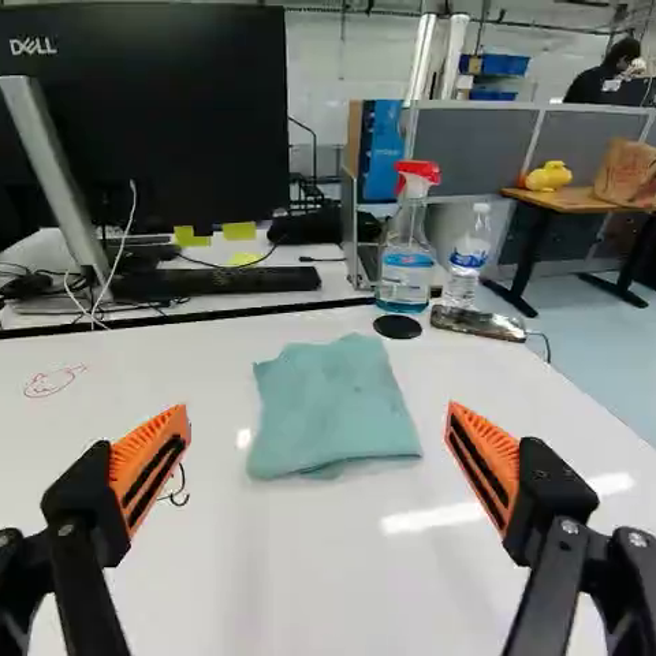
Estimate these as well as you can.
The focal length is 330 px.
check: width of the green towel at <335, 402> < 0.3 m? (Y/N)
Y
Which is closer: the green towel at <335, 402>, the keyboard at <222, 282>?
the green towel
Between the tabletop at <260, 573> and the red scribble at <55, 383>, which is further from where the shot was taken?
the red scribble
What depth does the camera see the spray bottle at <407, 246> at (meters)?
0.592 m
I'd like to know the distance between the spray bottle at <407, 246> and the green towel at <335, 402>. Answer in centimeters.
34.1 cm
